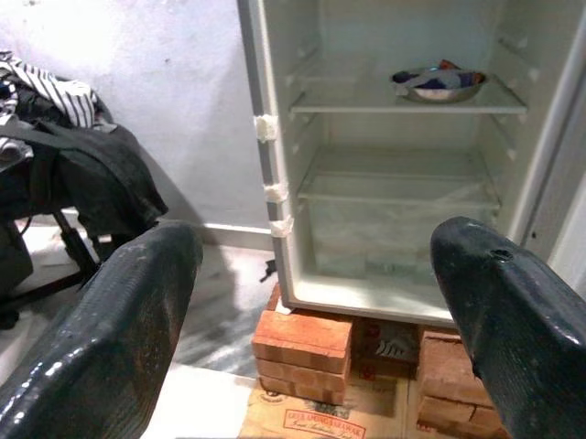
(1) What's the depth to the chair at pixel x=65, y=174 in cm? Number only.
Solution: 82.2
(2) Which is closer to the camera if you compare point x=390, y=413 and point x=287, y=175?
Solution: point x=287, y=175
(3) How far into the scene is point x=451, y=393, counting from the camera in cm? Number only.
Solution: 71.4
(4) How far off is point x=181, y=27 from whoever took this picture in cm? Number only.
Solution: 97.6
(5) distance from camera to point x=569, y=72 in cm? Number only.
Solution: 45.3
